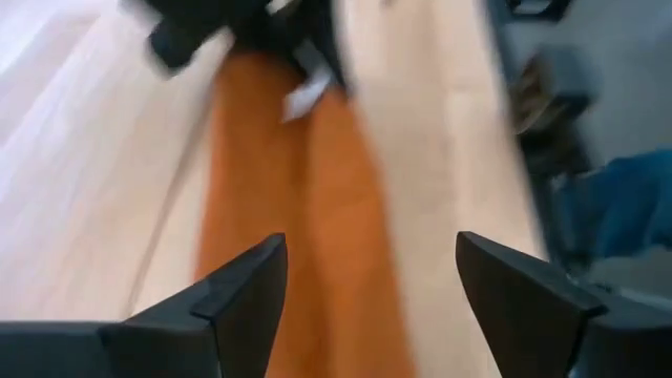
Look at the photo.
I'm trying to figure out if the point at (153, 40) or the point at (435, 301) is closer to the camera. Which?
The point at (435, 301)
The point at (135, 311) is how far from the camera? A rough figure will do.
18 cm
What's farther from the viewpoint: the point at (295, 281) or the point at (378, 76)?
The point at (378, 76)
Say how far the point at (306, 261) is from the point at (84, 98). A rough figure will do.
22 cm
